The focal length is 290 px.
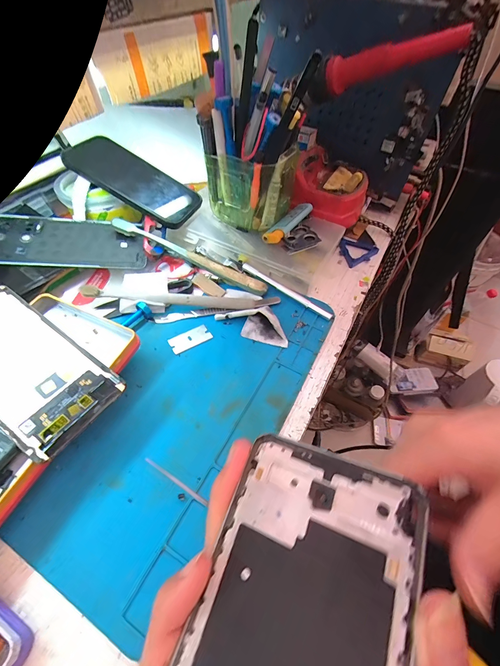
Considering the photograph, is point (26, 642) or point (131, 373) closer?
point (26, 642)

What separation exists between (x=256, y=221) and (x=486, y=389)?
1.192 m

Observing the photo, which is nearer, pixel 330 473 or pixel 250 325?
pixel 330 473

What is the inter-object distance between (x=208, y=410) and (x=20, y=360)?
5.78 inches

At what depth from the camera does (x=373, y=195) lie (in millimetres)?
416

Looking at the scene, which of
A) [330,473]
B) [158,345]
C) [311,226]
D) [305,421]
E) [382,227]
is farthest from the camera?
[382,227]

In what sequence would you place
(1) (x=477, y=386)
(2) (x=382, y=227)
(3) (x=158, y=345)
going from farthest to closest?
(1) (x=477, y=386) > (2) (x=382, y=227) > (3) (x=158, y=345)

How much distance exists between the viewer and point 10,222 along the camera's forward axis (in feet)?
1.011

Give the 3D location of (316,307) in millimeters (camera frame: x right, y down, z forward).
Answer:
(69, -26, 304)

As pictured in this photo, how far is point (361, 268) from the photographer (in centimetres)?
35.5

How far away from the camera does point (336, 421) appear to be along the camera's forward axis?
109.8cm

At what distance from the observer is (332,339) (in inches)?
11.51

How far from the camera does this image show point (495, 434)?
17.9 centimetres

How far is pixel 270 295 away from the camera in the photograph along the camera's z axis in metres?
0.316

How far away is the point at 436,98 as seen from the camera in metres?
0.352

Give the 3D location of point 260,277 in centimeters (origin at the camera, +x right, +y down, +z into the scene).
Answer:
(1.2, -6.2, 32.5)

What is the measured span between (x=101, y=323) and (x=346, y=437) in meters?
0.996

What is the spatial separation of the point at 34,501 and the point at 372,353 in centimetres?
92.9

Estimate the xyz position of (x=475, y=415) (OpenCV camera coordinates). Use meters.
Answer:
(0.147, 0.054, 0.193)

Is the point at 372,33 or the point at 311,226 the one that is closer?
the point at 372,33

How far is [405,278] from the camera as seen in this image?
744mm

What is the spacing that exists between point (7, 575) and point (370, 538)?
0.692ft

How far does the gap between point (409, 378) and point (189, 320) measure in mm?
1120
